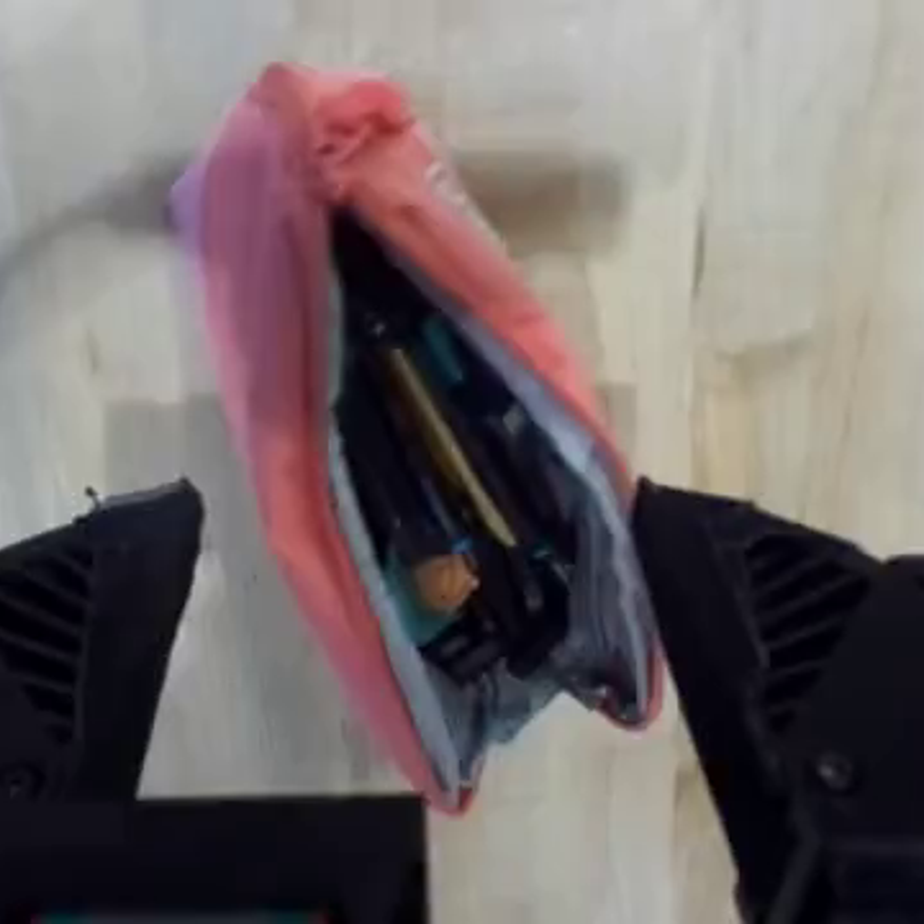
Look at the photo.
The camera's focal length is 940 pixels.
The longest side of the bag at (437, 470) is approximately 0.220 meters.
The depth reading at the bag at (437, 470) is 0.305 meters.
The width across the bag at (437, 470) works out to 0.095 meters.
